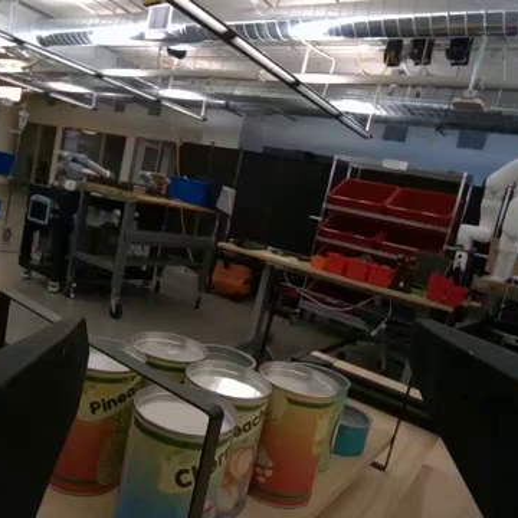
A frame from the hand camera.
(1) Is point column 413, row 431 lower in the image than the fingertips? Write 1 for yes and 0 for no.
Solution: 1
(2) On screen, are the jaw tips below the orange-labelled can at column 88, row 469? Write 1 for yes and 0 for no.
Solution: 0
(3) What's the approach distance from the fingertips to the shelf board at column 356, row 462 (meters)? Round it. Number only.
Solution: 0.29
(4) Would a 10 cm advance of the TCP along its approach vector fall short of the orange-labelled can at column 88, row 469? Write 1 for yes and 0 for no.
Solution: 1
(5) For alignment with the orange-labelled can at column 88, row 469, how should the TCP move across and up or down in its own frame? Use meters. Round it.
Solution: 0.11 to the left and 0.20 down
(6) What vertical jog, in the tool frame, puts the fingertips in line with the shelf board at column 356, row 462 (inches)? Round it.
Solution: 12 down
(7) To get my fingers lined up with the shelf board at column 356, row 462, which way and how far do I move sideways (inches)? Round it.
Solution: 5 to the right
